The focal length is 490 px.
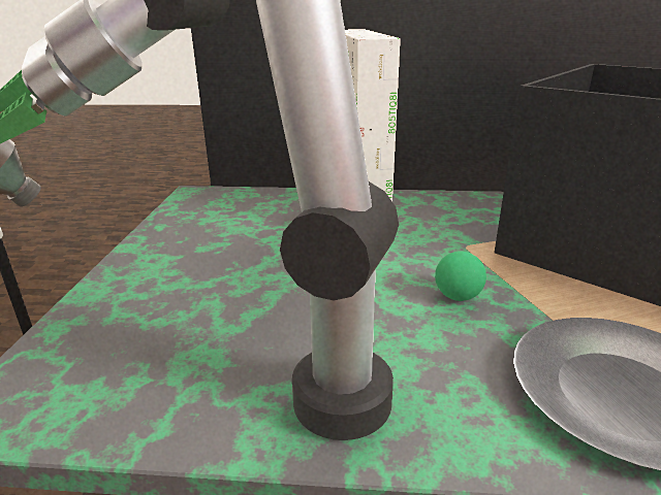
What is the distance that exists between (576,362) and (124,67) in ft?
1.634

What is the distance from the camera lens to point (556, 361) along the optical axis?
0.463 m

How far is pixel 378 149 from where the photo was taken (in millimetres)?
646

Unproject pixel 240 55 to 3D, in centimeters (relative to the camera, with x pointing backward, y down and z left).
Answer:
(-101.3, -39.6, 18.6)

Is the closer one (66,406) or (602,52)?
(66,406)

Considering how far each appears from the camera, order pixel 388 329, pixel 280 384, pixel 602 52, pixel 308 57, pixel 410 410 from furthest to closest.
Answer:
1. pixel 602 52
2. pixel 388 329
3. pixel 280 384
4. pixel 410 410
5. pixel 308 57

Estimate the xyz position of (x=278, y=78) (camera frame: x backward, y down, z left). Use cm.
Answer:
(-29.8, -10.2, 3.1)

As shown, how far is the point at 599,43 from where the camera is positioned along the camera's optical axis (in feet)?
3.109

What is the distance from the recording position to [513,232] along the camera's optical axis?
25.30 inches

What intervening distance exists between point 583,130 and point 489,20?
505 millimetres

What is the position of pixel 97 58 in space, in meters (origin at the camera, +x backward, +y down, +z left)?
(-0.427, -0.164, 0.202)

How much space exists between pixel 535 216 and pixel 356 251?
388 millimetres

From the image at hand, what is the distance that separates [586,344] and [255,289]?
36.2cm

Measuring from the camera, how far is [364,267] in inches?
12.43

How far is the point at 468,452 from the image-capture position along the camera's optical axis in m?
0.380

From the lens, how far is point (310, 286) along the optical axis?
0.339m

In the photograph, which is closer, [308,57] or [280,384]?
[308,57]

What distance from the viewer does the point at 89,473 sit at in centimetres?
37.3

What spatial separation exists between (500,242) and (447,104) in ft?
1.522

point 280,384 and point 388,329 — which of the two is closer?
point 280,384

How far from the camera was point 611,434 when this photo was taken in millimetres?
384

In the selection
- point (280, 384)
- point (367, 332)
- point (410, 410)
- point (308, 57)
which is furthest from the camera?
point (280, 384)

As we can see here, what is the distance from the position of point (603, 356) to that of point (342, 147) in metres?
0.346
